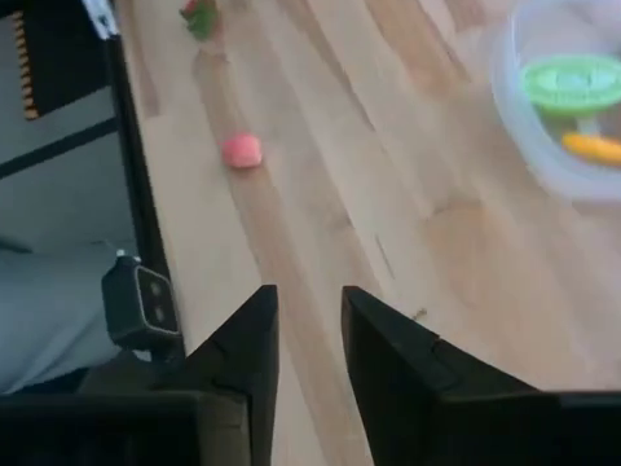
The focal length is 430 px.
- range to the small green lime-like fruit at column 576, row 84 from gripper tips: 27.5 cm
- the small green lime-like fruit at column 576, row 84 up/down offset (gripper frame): up: 4.9 cm
